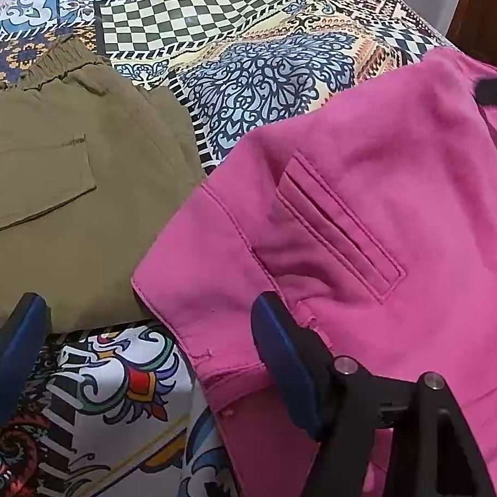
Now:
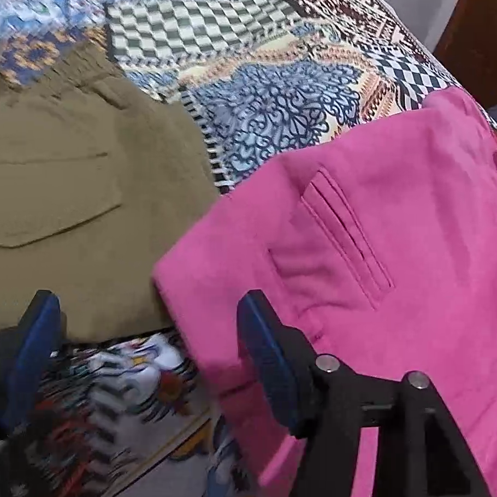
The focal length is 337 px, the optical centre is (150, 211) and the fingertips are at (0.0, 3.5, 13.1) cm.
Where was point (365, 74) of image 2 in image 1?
[360, 40]
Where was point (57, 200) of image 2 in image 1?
[29, 187]
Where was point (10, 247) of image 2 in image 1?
out of view
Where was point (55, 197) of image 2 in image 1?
[28, 184]
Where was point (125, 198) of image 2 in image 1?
[99, 182]
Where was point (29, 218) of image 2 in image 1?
[0, 206]
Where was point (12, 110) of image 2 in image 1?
out of view
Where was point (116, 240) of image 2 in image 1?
[87, 224]
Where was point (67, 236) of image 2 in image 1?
[38, 222]
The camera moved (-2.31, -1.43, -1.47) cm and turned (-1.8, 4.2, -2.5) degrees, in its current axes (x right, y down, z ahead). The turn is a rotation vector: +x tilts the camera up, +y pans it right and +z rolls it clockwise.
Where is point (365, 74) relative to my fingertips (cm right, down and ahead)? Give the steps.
Match in image 1: (360, 40)
Lens distortion: too large to triangulate
Depth: about 19.0 cm
Right of the camera: about 15.5 cm
Down from the camera: about -9.8 cm
From the fingertips = (right, down, depth) - fingertips = (15.5, -9.8, 19.0) - (0.0, 3.5, 13.1) = (15.5, -13.3, 5.9) cm
Would closing now pinch that exact spot? no
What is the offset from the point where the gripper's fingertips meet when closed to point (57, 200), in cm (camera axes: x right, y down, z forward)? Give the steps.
Match in image 1: (29, 187)
Lens distortion: small
With the camera's turn undone = (29, 187) rotated by (1.8, -4.2, 2.5) degrees = (1, 169)
Disparity in x = 1 - 57 = -56 px
Pixels from centre = 1 - 150 = -149 px
Depth = (focal length * move right - pixels from centre * move ahead) / disparity = (337 * (-2.31) - (-149) * (-1.47)) / (-56) = (-778.47 - 219.03) / (-56) = -997.5 / (-56) = 17.8 cm
Right of the camera = (x - centre x) * depth / focal length = (57 - 150) * 17.8 / 337 = -4.9 cm
Down from the camera = (y - centre y) * depth / focal length = (200 - 211) * 17.8 / 337 = -0.6 cm
From the fingertips = (right, down, depth) - fingertips = (-4.9, -0.6, 17.8) - (0.0, 3.5, 13.1) = (-4.9, -4.1, 4.7) cm
Would closing now pinch that exact spot? no
